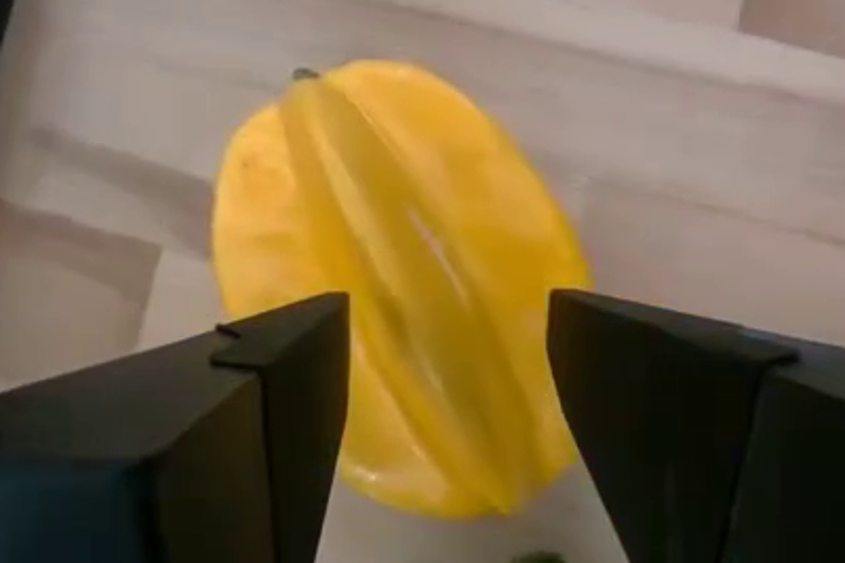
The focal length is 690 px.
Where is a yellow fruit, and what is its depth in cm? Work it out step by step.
Pixel: (386, 205)
Endpoints: (281, 100), (549, 481)
Size in pixels = √((549 − 281)² + (481 − 100)²) = 466 px
Physical size ≈ 9.2 cm
Depth = focal length × physical size ÷ size in pixels = 690 × 9.2 ÷ 466 = 13.6 cm
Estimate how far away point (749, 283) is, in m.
0.169
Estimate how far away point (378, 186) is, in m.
0.131
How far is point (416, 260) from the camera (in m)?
0.129
